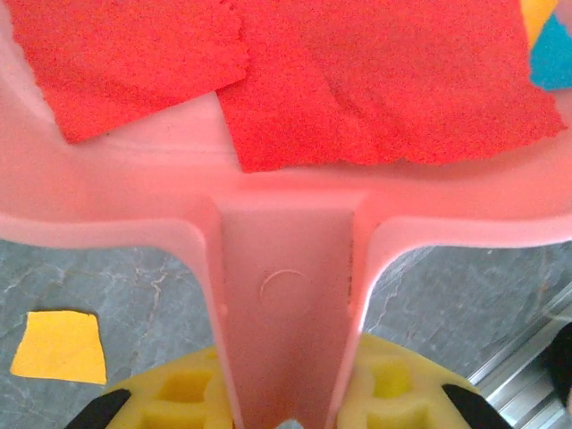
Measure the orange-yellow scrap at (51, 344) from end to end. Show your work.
Physical size: about 5.7 cm
Edges: (20, 341), (102, 349)
Size in the image = sqrt((102 - 20)^2 + (349 - 341)^2) = 82 px
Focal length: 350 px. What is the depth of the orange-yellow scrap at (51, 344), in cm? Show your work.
Distance from the camera = focal length * physical size / size in the image = 350 * 5.7 / 82 = 24.3 cm
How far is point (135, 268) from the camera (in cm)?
26.3
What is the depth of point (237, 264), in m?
0.061
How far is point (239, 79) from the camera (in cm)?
6.9
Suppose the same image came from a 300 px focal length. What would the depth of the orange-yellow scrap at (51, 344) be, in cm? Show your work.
Distance from the camera = focal length * physical size / size in the image = 300 * 5.7 / 82 = 20.9 cm
